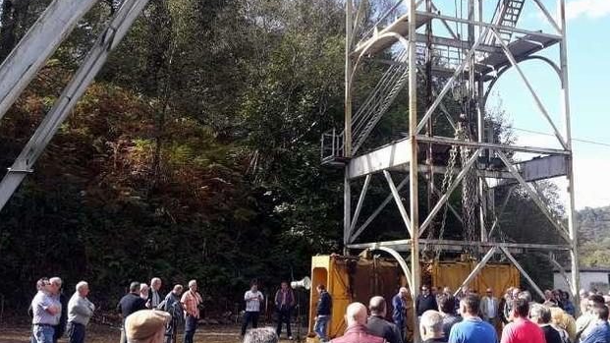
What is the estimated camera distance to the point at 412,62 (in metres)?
16.6

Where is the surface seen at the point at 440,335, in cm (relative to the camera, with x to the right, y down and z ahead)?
(120, 146, 575)

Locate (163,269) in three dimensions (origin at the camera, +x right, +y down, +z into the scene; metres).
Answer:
(-4.90, 3.42, 23.23)

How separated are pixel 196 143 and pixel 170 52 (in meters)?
3.67

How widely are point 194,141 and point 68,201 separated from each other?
5.34 metres

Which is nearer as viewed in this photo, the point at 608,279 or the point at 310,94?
the point at 310,94

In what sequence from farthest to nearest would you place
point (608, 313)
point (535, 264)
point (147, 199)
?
point (535, 264), point (147, 199), point (608, 313)

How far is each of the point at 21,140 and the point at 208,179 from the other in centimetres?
665

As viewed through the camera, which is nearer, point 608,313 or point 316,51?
point 608,313

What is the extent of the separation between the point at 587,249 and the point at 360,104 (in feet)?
128

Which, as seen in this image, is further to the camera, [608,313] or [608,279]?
[608,279]

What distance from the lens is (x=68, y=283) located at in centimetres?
2259

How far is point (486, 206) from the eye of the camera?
71.3ft

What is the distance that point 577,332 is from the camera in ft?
29.7

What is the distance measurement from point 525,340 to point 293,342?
1219 centimetres

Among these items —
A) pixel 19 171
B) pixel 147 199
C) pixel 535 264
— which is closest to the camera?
pixel 19 171

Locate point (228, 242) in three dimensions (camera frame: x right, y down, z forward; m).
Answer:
(-2.91, 2.70, 25.34)

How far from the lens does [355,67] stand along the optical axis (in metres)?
20.1

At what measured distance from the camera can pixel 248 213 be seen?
25.7 meters

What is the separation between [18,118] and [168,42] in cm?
606

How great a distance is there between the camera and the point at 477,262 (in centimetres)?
1759

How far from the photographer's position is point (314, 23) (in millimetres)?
31368

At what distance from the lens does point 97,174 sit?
2498 cm
